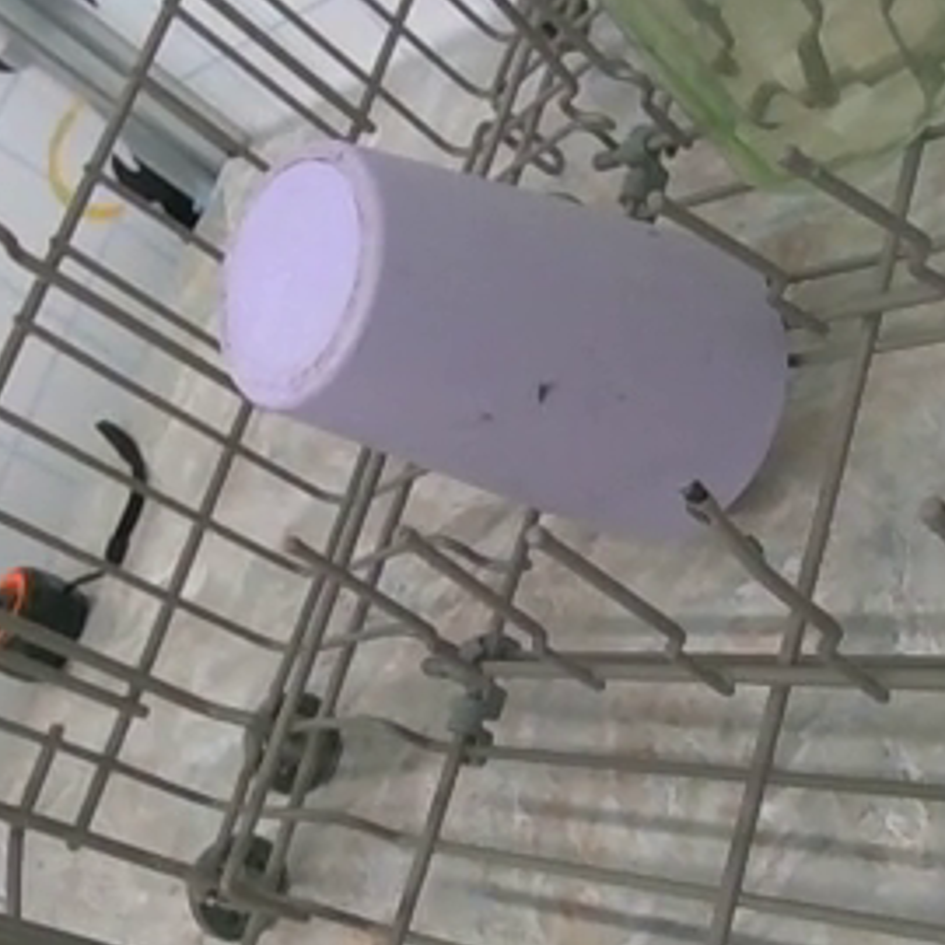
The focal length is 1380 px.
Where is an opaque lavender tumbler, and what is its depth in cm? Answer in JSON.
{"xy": [484, 344], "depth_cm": 29.9}
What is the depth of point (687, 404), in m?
0.341
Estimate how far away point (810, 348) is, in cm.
41.3
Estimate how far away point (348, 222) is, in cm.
28.8
